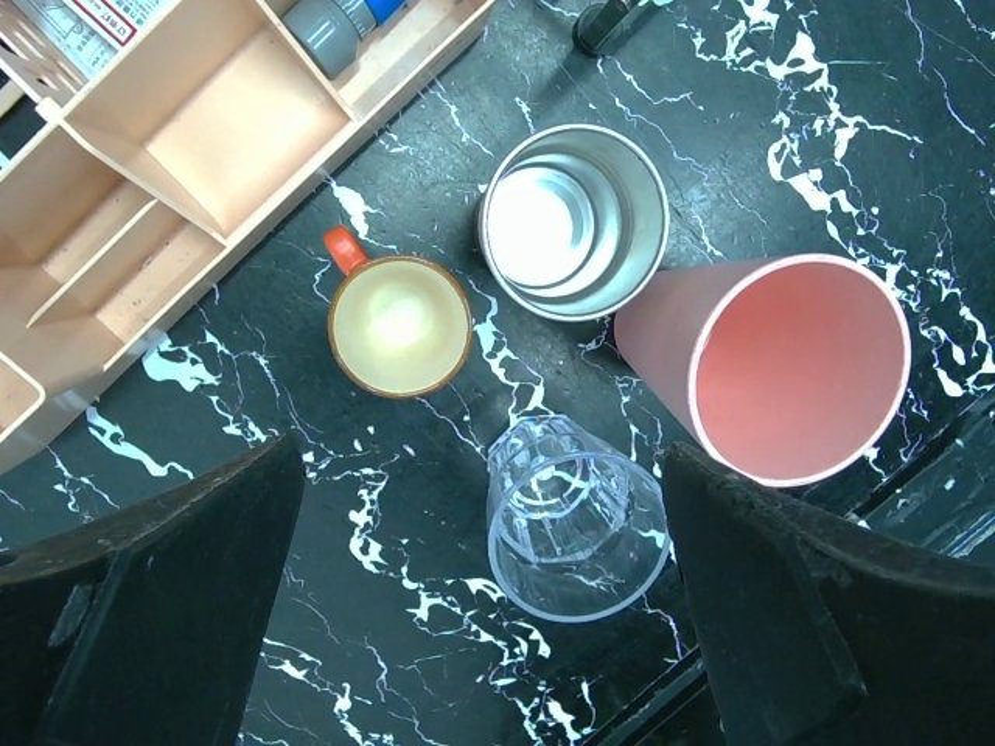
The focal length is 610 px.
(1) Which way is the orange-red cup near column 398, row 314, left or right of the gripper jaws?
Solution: left
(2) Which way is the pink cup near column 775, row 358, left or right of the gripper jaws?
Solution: right
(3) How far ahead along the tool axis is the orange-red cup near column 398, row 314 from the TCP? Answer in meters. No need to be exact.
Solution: 0.12 m
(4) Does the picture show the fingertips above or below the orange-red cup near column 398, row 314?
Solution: below
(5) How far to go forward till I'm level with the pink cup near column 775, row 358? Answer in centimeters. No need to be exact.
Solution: 11 cm
